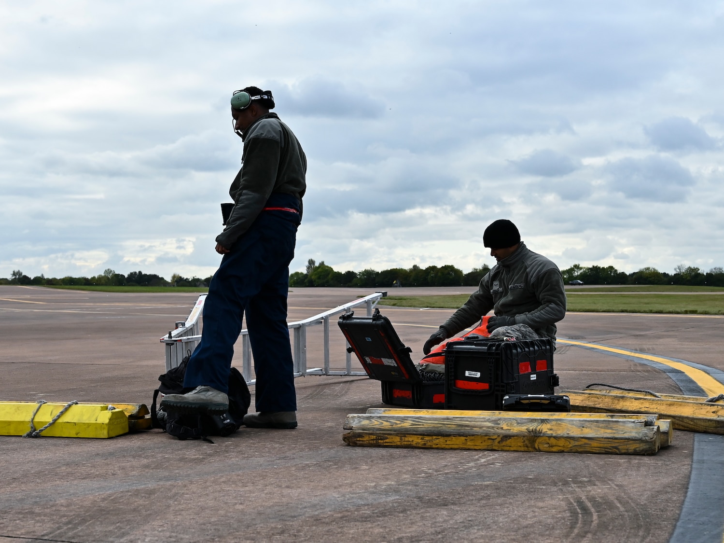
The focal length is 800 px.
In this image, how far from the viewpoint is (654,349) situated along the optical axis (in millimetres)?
12058

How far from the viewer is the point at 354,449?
4.54 meters

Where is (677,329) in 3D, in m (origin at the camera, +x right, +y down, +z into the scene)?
(6.22, 1.15, 16.11)

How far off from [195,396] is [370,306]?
5186mm

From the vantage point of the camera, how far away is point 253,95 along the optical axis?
17.9ft

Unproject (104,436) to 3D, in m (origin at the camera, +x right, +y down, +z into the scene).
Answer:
(-1.60, 1.02, 4.94)

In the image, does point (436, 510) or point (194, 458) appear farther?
point (194, 458)

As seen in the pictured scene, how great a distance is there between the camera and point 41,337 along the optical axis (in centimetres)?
1610

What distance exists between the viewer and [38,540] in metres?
2.75

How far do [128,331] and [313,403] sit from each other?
37.7 feet

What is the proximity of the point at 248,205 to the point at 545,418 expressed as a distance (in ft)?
7.12

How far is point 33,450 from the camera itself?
4.58 meters

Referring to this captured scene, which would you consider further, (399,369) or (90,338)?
(90,338)

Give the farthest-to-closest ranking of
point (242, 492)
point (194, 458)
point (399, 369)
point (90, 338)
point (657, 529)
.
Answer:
1. point (90, 338)
2. point (399, 369)
3. point (194, 458)
4. point (242, 492)
5. point (657, 529)

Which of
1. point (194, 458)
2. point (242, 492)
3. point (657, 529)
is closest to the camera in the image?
point (657, 529)

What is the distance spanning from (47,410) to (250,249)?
1709mm

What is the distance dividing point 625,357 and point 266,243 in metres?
7.16

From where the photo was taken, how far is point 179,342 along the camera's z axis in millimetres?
6768

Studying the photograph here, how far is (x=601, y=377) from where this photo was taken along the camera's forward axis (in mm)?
8472

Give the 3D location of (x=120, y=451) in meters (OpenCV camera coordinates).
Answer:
(-1.37, 1.02, 4.53)

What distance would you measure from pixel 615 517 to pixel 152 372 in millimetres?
7346

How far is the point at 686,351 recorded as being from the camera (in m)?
11.6

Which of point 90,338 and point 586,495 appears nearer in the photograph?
point 586,495
